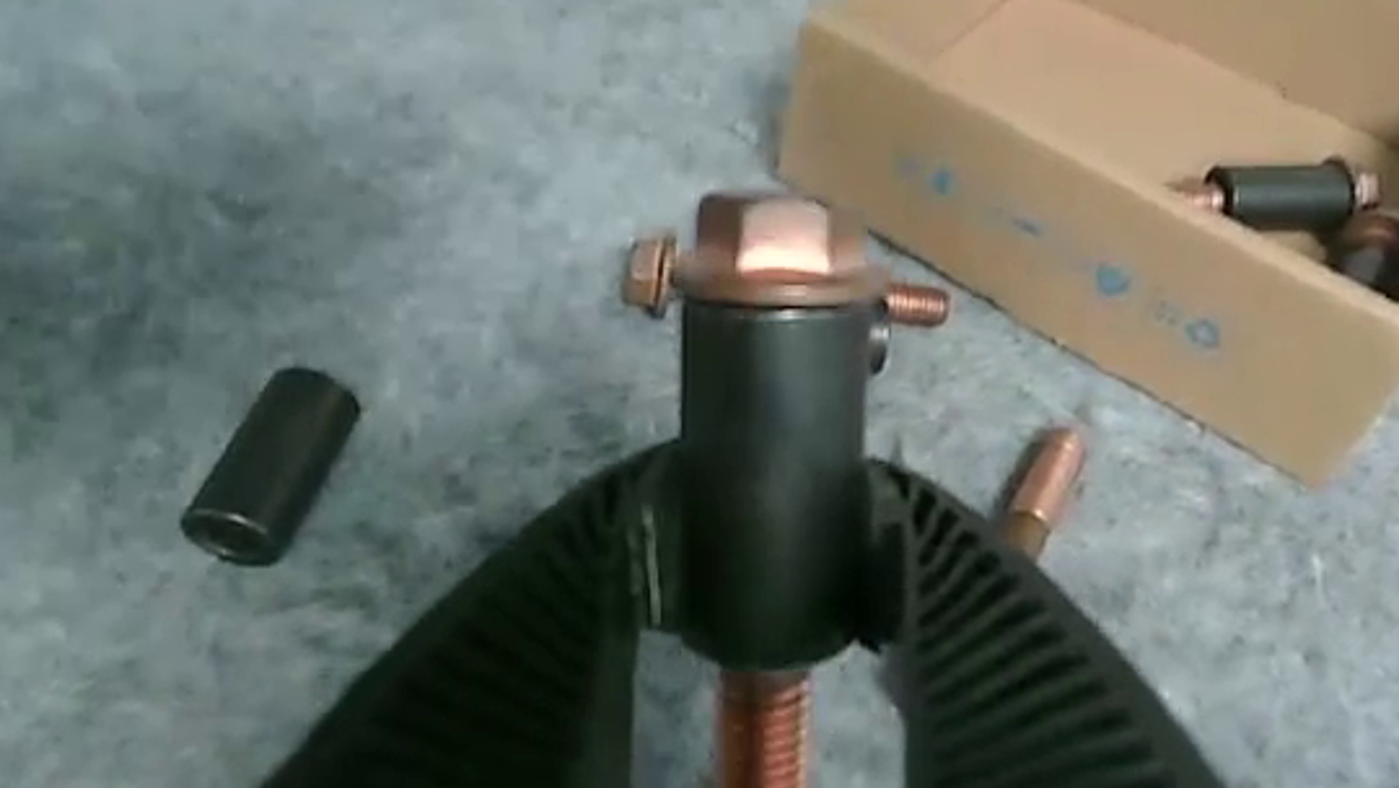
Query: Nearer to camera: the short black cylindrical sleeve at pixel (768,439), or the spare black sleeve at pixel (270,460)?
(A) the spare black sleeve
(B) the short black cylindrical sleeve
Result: (B)
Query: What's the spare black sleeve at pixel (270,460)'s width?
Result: 1.8 centimeters
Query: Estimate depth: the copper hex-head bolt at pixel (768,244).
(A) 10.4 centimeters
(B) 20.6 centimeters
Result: (A)
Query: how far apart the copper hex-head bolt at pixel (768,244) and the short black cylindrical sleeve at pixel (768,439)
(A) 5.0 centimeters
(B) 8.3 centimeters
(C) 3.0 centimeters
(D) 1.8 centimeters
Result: (D)
